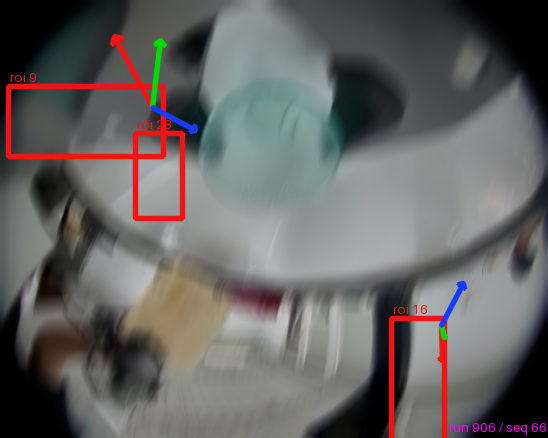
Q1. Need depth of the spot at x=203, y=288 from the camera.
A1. 0.10 metres.

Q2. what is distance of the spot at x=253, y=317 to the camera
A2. 4.18 metres.

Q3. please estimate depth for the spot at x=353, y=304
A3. 2.43 metres.

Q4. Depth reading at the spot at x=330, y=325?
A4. 2.62 metres.

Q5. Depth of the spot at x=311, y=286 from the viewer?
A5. 0.16 metres.

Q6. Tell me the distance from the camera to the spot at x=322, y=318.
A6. 2.90 metres.

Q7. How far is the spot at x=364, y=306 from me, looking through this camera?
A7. 1.84 metres.

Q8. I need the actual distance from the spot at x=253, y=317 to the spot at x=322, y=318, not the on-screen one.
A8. 2.62 metres.

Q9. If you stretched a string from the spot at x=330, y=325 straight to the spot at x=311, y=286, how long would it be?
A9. 3.87 metres.

